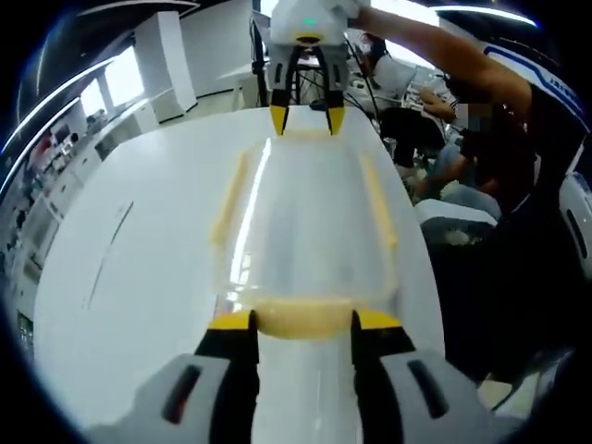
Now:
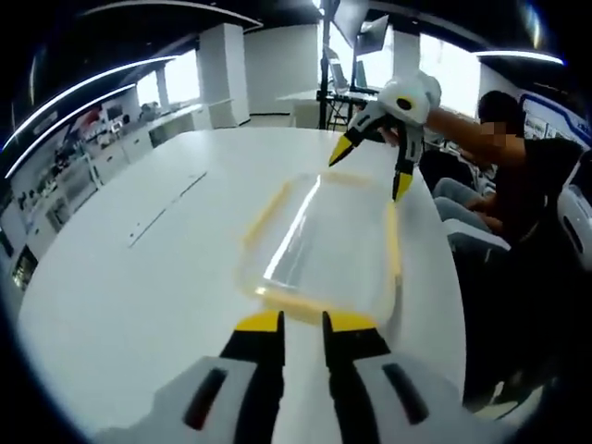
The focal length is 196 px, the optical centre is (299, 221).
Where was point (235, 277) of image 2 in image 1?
[173, 352]
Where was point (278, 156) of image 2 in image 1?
[203, 160]
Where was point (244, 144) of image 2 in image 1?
[171, 149]
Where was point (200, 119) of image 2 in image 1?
[144, 118]
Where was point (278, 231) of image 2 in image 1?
[203, 285]
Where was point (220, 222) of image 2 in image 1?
[146, 278]
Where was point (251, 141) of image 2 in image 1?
[178, 142]
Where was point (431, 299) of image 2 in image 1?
hidden
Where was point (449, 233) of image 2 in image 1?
[424, 218]
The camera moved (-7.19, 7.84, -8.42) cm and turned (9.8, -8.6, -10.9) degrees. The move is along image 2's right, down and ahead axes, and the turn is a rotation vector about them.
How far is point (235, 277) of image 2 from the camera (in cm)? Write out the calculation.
Same point in image 1: (173, 352)
Lens distortion: too large to triangulate
Depth by eye ≈ 23.5 cm
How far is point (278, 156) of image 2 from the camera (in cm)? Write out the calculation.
Same point in image 1: (203, 160)
Lens distortion: too large to triangulate
Depth by eye ≈ 51.0 cm
